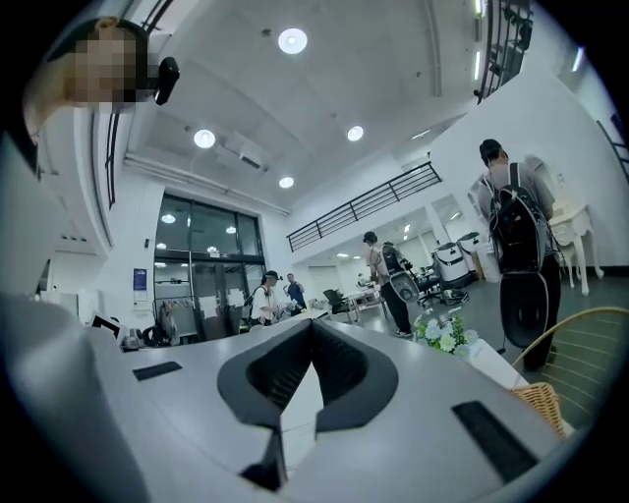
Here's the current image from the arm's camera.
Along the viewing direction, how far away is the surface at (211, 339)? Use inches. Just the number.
110.8
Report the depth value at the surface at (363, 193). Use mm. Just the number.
4930
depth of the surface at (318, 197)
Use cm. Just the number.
595.3
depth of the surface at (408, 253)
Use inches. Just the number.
287.6
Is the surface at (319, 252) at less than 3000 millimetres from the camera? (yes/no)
no
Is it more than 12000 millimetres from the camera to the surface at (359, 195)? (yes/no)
no
